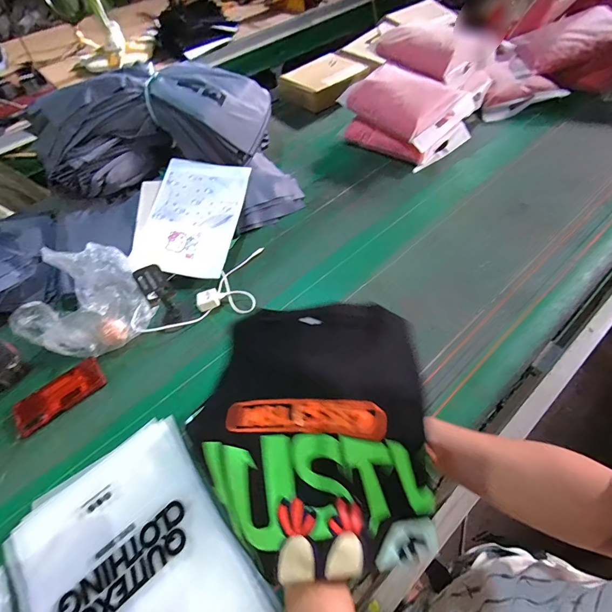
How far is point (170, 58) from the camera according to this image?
6.210 feet

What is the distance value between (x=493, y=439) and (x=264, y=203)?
2.452 feet

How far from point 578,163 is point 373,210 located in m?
0.726

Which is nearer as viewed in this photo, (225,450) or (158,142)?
(225,450)

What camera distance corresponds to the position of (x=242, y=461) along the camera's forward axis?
31.6 cm

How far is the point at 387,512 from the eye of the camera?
1.023ft

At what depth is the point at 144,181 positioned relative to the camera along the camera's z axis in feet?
3.089

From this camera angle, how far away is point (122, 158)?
0.911m

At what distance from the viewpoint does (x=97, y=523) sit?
541mm

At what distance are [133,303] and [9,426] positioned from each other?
32.4 centimetres

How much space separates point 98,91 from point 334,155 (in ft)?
2.119

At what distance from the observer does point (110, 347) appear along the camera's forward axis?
745mm

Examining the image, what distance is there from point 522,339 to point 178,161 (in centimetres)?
93.0

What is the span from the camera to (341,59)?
1.375 m

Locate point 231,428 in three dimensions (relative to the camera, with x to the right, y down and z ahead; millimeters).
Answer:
(-71, 116, 329)

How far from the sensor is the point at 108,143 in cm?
89.1

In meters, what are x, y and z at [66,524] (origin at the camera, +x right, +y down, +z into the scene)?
(-0.378, 0.346, 0.545)

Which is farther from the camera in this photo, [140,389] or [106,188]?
[106,188]

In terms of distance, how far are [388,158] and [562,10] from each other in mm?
1008

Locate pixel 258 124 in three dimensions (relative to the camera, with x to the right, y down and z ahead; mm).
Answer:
(-131, -497, 945)

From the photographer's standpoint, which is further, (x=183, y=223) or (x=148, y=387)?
(x=183, y=223)

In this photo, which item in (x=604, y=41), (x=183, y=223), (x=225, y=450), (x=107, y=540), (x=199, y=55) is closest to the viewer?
(x=225, y=450)

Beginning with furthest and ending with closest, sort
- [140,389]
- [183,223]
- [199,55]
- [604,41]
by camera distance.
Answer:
[199,55] → [604,41] → [183,223] → [140,389]
